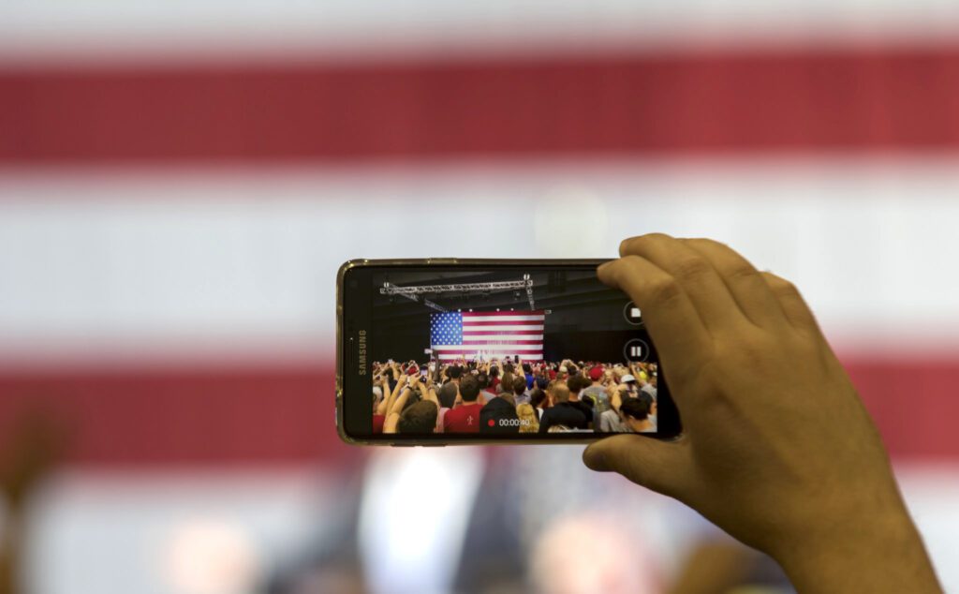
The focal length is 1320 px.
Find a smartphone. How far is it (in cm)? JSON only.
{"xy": [491, 350], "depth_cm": 57.2}
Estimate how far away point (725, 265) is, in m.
0.47
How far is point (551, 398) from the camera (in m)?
0.57
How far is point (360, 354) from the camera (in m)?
0.57
